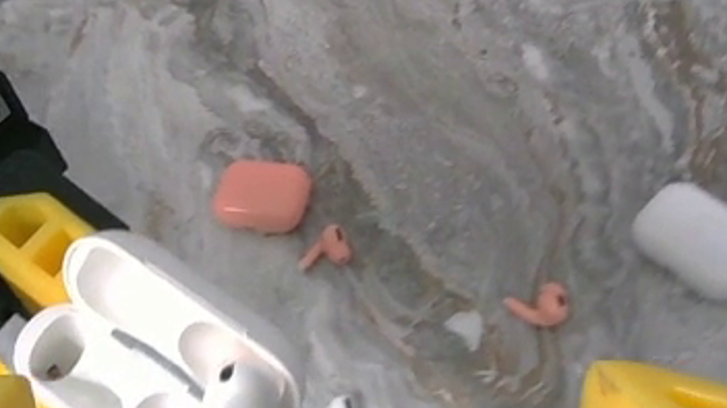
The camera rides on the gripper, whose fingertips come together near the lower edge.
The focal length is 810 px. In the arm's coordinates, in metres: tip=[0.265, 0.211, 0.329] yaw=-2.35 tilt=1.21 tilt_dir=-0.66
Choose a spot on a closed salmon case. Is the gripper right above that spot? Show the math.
Closed salmon case: pixel (259, 195)
Going straight down, the gripper lands: below the image
Error right in the image ≈ -0.114 m
Error up in the image ≈ 0.247 m
Image right, in the arm's axes = (cos(yaw), sin(yaw)) = (cos(-2.35), sin(-2.35)) = (-0.703, -0.711)
Image up, in the arm's axes = (-sin(yaw), cos(yaw)) = (0.711, -0.703)
Move = error right × image right + error up × image up = -0.114 × (-0.703, -0.711) + 0.247 × (0.711, -0.703) = (0.256, -0.093) m
Goal = tip + move = (0.265, 0.211) + (0.256, -0.093) = (0.521, 0.118) m
Length of the move = √(0.256² + (-0.093)²) = 0.272 m
Lined up (within 0.02 m)? 0.272 ≥ 0.02, so no
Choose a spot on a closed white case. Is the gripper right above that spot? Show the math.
Closed white case: pixel (705, 239)
Going straight down, the gripper lands: below the image
Error right in the image ≈ 0.114 m
Error up in the image ≈ 0.173 m
Image right, in the arm's axes = (cos(yaw), sin(yaw)) = (cos(-2.35), sin(-2.35)) = (-0.703, -0.711)
Image up, in the arm's axes = (-sin(yaw), cos(yaw)) = (0.711, -0.703)
Move = error right × image right + error up × image up = 0.114 × (-0.703, -0.711) + 0.173 × (0.711, -0.703) = (0.043, -0.203) m
Goal = tip + move = (0.265, 0.211) + (0.043, -0.203) = (0.308, 0.008) m
Length of the move = √(0.043² + (-0.203)²) = 0.208 m
Lined up (within 0.02 m)? 0.208 ≥ 0.02, so no
